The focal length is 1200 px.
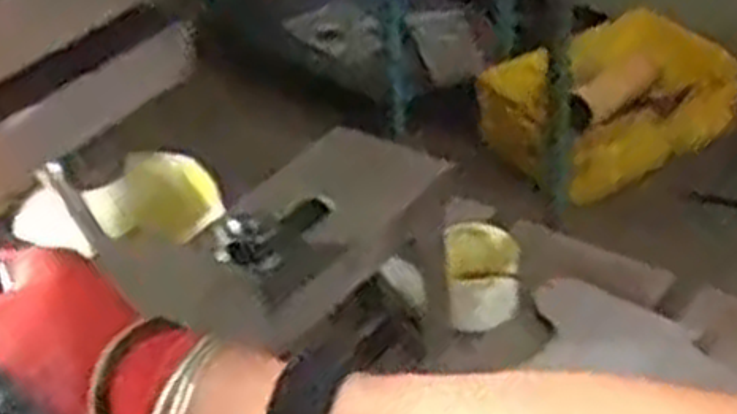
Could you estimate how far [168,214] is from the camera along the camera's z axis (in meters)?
0.873

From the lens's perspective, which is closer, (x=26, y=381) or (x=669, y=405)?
(x=669, y=405)

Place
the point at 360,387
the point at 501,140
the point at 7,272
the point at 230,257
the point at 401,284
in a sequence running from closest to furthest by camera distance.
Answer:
the point at 360,387 < the point at 7,272 < the point at 230,257 < the point at 401,284 < the point at 501,140

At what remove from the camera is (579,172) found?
2.210 m

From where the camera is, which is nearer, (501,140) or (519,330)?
(519,330)

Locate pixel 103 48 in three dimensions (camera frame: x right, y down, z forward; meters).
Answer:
(-0.083, -0.049, 0.391)

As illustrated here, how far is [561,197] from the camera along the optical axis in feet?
7.447

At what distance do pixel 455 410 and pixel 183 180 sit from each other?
20.65 inches

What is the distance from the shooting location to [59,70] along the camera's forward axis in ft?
1.255

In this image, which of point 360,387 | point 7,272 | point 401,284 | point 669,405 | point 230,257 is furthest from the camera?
point 401,284

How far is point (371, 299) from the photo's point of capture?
81.0cm

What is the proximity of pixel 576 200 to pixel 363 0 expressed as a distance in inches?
24.69

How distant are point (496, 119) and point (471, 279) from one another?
166.7 cm

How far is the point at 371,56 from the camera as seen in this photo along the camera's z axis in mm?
2607

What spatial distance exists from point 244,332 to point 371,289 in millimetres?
154

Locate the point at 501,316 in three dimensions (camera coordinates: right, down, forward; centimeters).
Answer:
(9.4, 7.7, 84.3)

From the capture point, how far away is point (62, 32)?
1.200 feet

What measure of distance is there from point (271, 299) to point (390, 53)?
1.978m

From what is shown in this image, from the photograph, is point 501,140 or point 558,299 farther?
point 501,140

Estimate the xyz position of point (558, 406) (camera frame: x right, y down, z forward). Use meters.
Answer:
(0.058, 0.061, 0.360)

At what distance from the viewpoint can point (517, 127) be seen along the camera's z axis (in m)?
2.377

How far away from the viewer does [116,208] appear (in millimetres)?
881

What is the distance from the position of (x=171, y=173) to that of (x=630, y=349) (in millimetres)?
343
